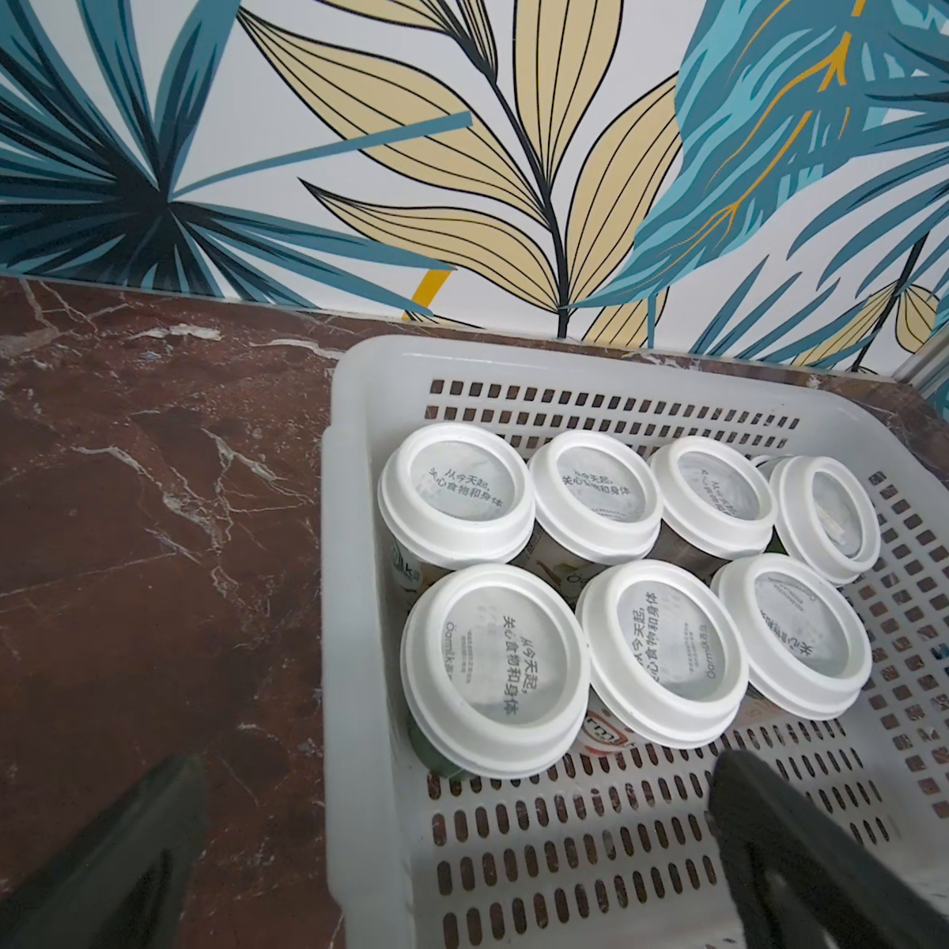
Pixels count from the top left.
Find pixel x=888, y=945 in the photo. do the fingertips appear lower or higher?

Higher

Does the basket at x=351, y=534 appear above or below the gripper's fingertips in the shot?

Above

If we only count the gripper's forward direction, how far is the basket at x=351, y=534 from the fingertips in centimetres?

9.1 cm

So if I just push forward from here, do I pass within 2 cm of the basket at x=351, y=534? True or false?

False

